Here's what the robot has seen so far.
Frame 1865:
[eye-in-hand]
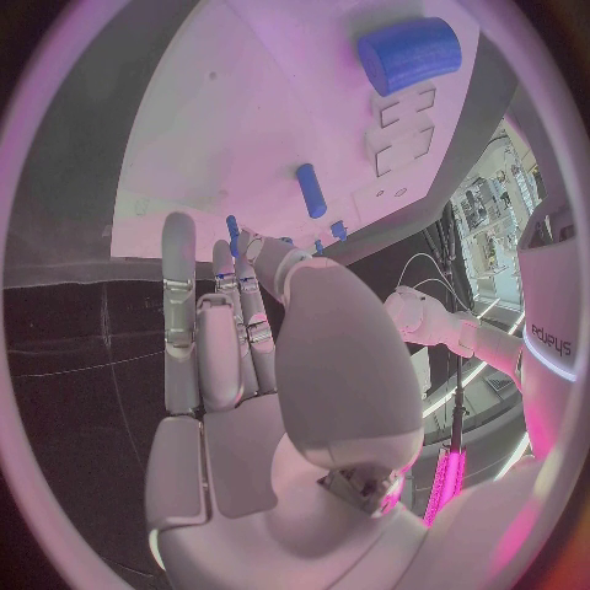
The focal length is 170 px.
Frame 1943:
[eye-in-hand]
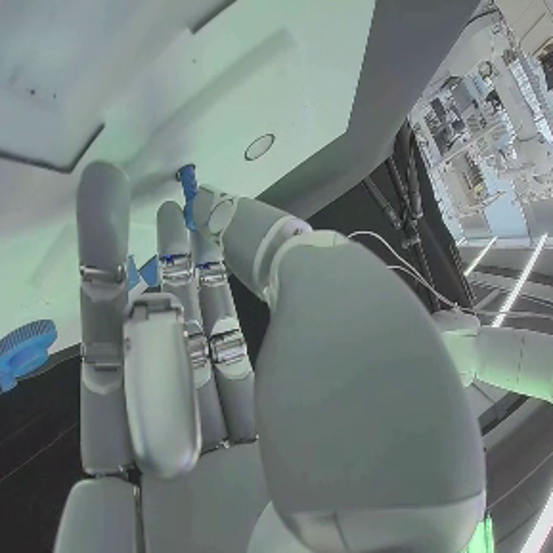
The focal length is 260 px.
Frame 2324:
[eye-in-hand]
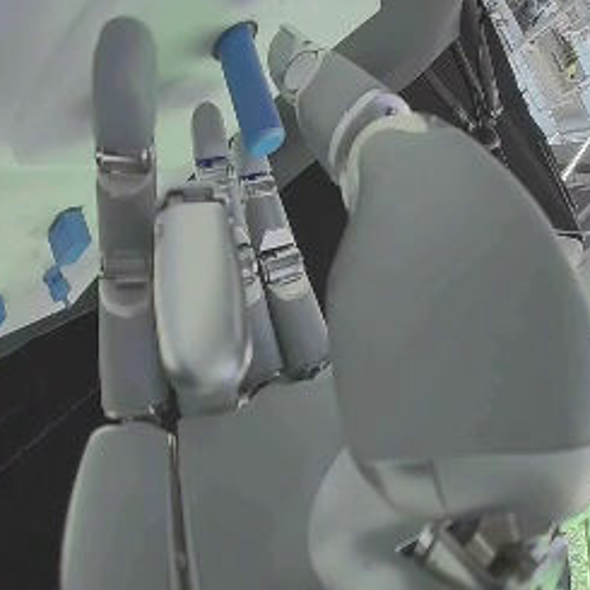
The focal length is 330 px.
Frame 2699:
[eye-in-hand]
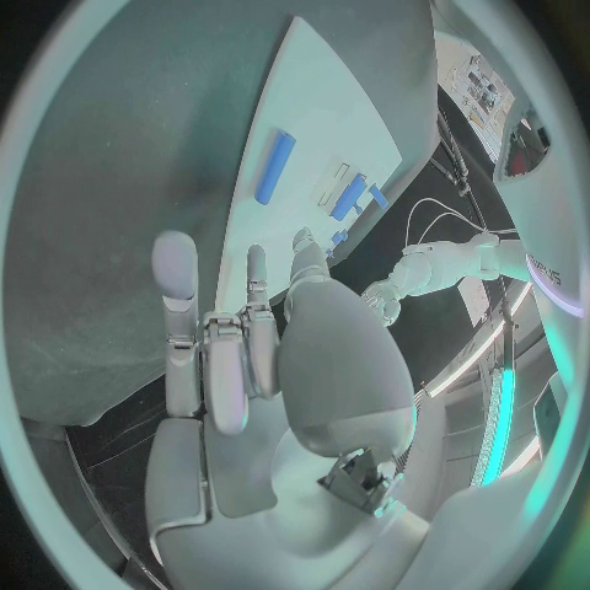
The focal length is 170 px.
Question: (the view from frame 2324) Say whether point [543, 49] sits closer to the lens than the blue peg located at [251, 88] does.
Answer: No.

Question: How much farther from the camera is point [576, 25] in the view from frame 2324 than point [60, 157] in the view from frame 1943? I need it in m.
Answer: 1.764 m.

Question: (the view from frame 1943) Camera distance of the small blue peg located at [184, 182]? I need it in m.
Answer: Approximately 0.130 m.

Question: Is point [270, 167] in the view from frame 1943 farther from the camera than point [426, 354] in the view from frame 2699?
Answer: No.

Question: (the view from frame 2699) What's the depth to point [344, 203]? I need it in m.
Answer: Approximately 0.211 m.

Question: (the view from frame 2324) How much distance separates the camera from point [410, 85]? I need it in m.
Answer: Approximately 0.556 m.

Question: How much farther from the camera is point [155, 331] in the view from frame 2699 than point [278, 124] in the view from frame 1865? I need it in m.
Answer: 0.086 m.

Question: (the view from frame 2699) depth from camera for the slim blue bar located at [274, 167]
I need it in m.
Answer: Approximately 0.109 m.

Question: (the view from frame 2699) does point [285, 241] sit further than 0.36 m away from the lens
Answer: No.

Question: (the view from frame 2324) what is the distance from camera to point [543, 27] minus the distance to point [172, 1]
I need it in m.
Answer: Approximately 1.857 m.

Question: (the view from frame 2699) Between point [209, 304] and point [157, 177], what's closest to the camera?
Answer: Point [157, 177].

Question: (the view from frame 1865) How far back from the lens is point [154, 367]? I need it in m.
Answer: Approximately 0.566 m.

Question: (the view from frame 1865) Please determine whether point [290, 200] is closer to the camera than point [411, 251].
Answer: Yes.

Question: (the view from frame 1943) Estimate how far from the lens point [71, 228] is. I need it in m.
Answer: Approximately 0.109 m.

